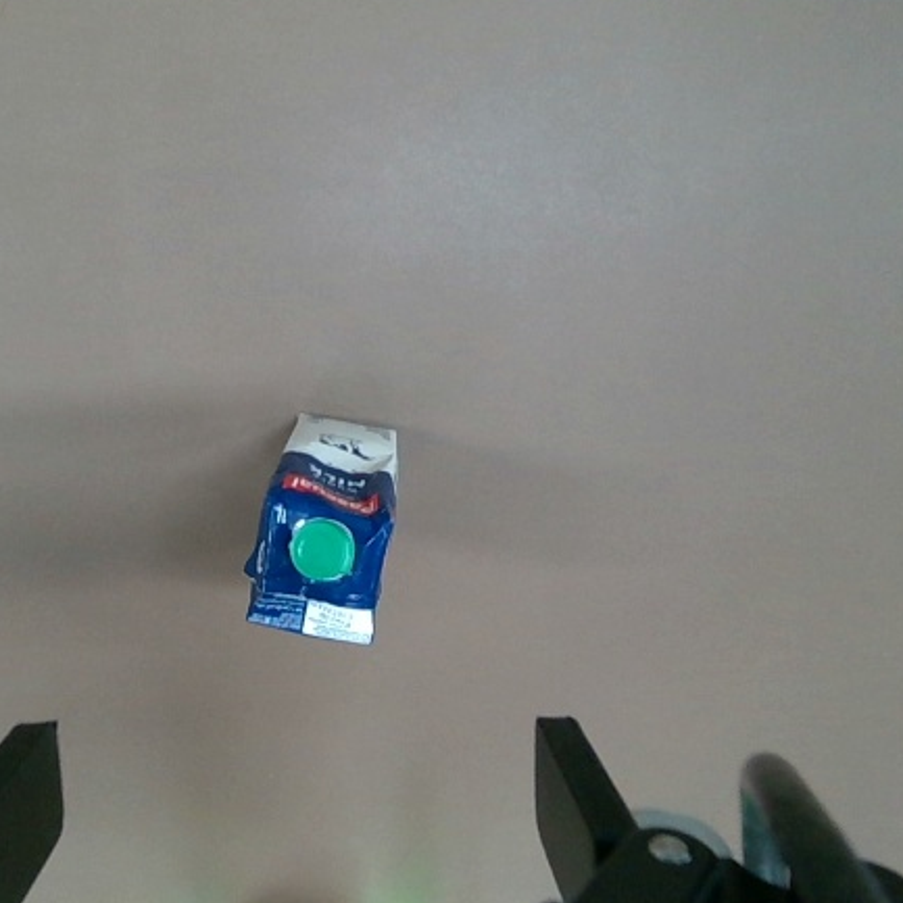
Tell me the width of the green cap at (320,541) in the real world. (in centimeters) My estimate is 3.3 cm.
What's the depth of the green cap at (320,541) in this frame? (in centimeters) I'd say 42.2 cm.
